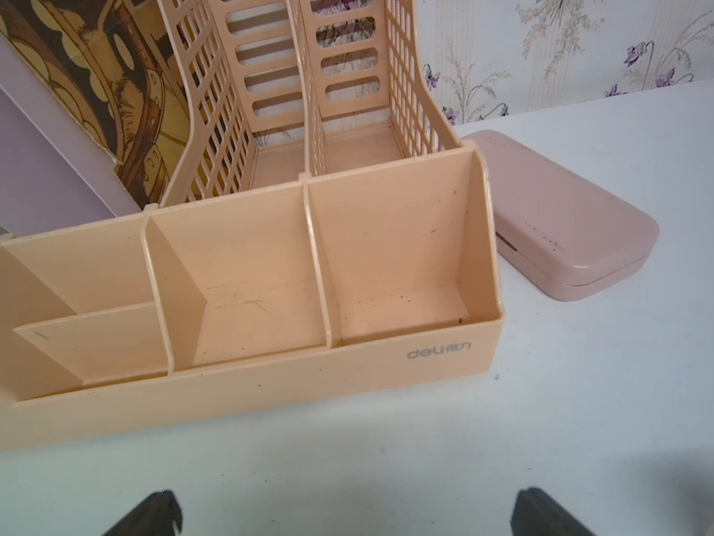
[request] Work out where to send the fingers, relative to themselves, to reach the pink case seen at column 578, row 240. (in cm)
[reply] Right by 13.6 cm, up by 2.7 cm, forward by 13.9 cm.
